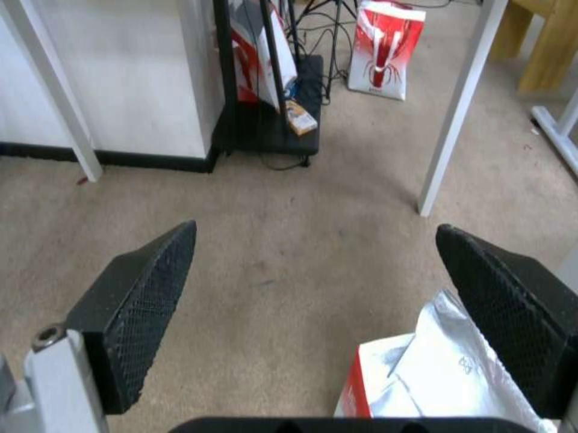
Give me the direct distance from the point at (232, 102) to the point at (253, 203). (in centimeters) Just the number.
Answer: 31.1
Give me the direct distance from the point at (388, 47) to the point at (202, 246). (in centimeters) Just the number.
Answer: 109.7
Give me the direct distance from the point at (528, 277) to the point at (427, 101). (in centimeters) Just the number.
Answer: 162.9
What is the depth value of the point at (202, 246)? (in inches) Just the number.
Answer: 36.6
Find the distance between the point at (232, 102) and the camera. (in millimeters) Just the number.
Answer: 1105
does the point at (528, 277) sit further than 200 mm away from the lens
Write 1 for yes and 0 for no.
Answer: 0
